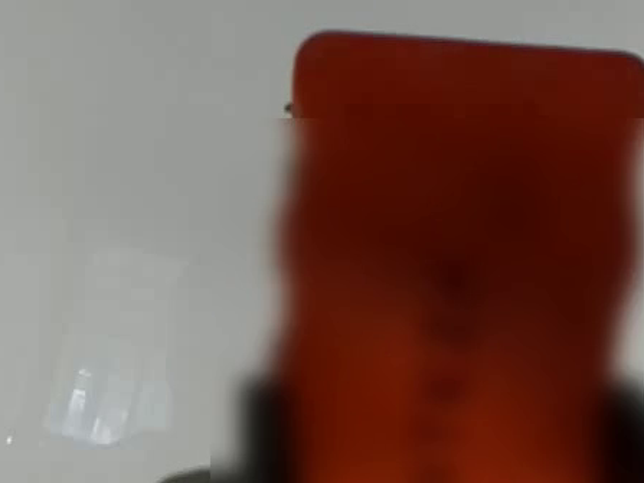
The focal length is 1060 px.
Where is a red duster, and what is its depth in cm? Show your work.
Location: (464, 280)
Edges: (281, 344), (609, 368)
Apparent span = √((609 - 281)² + (368 - 344)²) = 329 px
Actual span ≈ 4.9 cm
Depth = focal length · actual span / apparent span = 1060 · 4.9 / 329 = 15.8 cm
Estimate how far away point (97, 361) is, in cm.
32.8
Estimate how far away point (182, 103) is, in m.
0.300
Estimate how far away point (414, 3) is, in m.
0.297
